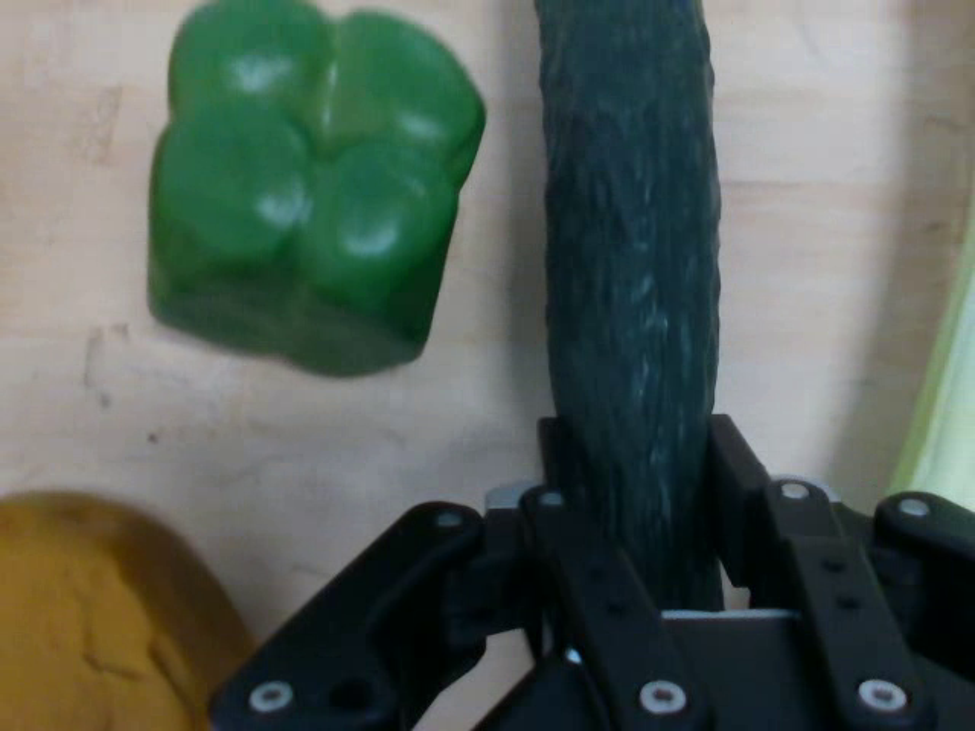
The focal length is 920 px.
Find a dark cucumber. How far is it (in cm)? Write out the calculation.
Location: (628, 76)
Edge pixels: (547, 307), (716, 301)
Size in the image = √((716 − 547)² + (307 − 301)²) = 169 px
True size ≈ 3.3 cm
Distance = focal length × true size / size in the image = 920 × 3.3 / 169 = 18.0 cm
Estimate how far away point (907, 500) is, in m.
0.151
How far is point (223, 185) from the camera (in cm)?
16.3
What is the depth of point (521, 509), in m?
0.147
